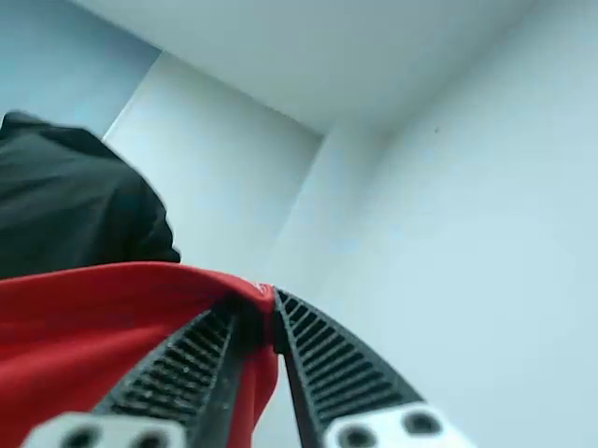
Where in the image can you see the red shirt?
(104,328)

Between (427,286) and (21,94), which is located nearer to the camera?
(427,286)

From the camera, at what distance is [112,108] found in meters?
1.456

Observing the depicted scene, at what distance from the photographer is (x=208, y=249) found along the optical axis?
1.429 metres

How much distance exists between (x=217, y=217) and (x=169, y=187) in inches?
7.51

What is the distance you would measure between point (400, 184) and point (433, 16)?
1.372ft

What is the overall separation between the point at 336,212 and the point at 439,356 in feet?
2.509

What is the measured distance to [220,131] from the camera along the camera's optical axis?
5.104 feet

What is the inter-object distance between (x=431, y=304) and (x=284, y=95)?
99.9 cm

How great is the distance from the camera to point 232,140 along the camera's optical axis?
156.0cm

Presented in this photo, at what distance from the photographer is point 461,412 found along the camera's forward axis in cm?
58.3

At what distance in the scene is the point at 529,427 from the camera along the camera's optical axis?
477mm

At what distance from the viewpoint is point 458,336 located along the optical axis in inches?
25.95

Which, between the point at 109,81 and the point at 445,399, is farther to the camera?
the point at 109,81

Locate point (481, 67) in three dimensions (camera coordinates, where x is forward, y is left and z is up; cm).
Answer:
(105.1, -46.3, 37.3)

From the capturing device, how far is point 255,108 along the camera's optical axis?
161.6 centimetres

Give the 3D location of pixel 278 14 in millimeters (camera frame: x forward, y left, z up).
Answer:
(1203, 42, 578)

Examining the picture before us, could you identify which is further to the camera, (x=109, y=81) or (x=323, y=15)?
(x=109, y=81)
